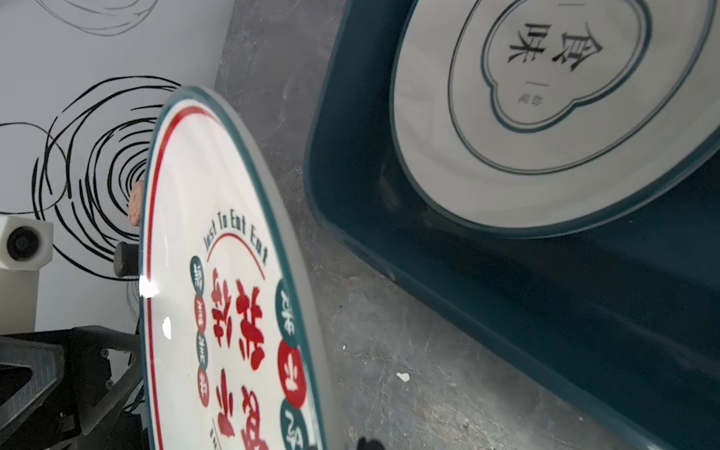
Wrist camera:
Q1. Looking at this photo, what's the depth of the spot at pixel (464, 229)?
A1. 10.8 in

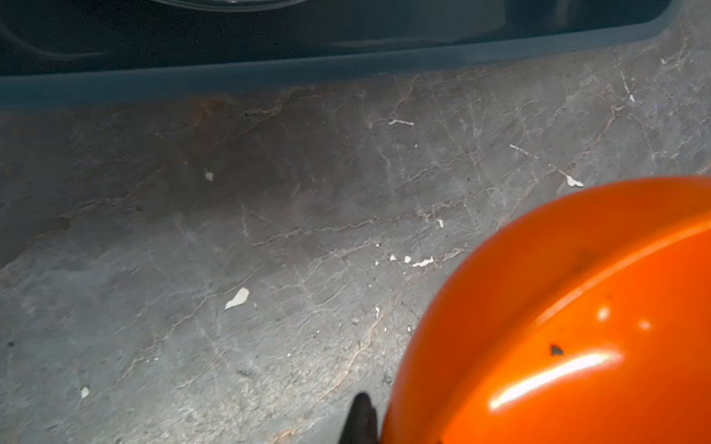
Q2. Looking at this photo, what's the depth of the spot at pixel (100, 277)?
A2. 7.5 in

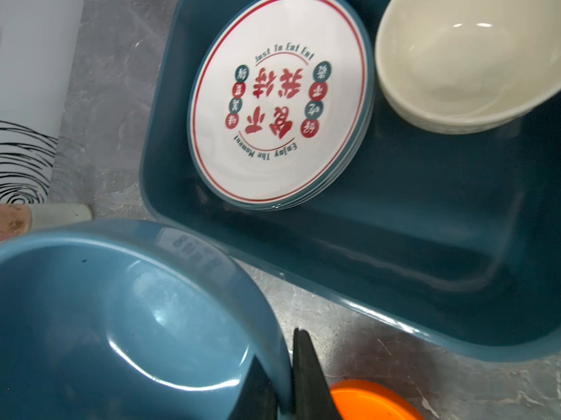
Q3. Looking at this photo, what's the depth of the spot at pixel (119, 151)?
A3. 15.5 in

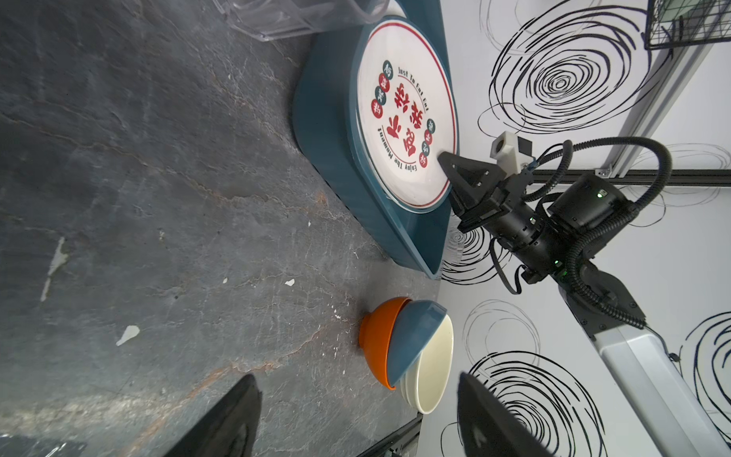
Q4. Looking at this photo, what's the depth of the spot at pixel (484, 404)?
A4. 2.9 in

